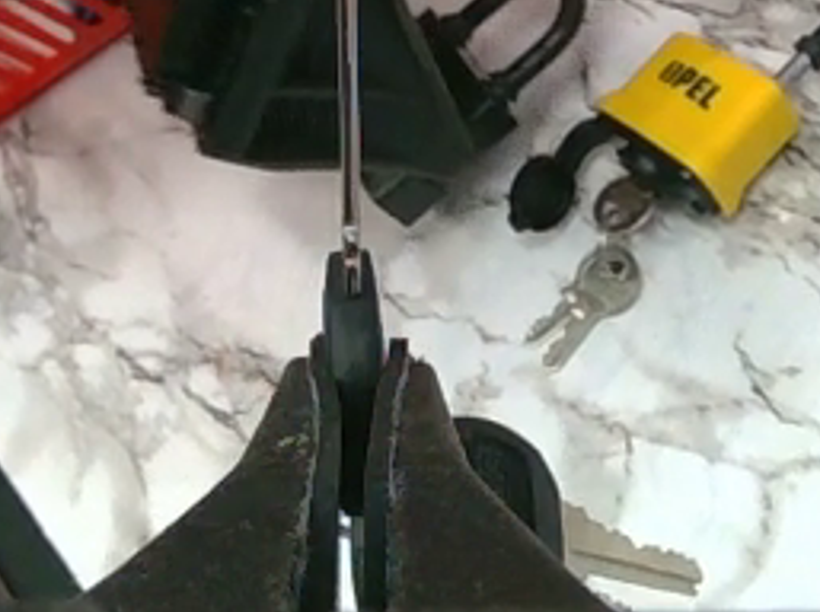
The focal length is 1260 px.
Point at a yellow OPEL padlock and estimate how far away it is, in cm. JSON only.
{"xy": [703, 119], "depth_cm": 33.6}
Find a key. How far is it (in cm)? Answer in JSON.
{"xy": [601, 294], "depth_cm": 36.3}
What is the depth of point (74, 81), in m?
0.56
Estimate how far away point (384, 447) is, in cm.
11.2
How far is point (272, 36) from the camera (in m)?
0.30
